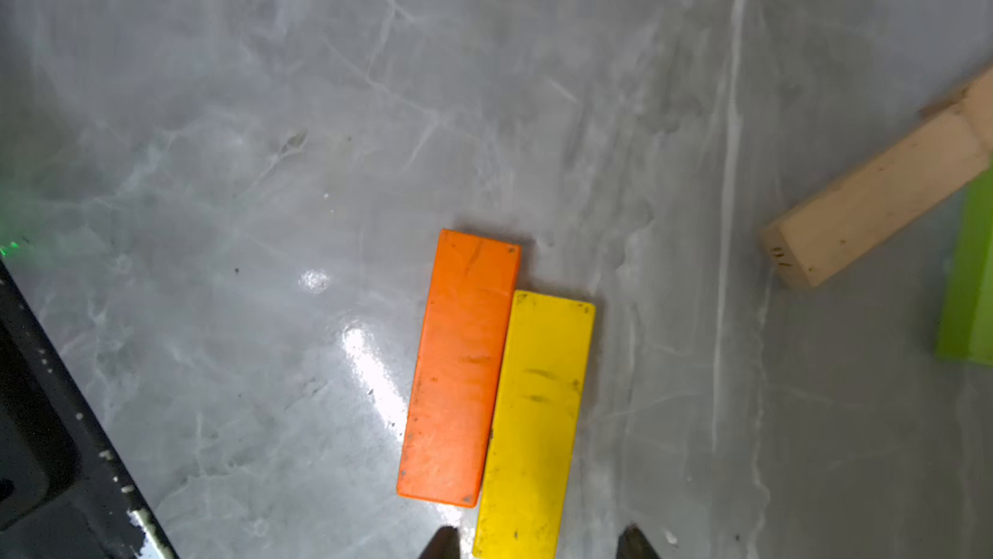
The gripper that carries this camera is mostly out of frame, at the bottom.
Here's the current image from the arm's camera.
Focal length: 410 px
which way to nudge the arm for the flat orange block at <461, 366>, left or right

left

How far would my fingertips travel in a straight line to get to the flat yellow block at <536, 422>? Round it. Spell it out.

five centimetres

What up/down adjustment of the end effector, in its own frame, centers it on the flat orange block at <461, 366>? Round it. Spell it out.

one centimetre up

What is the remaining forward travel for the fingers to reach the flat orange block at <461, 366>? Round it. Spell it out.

six centimetres

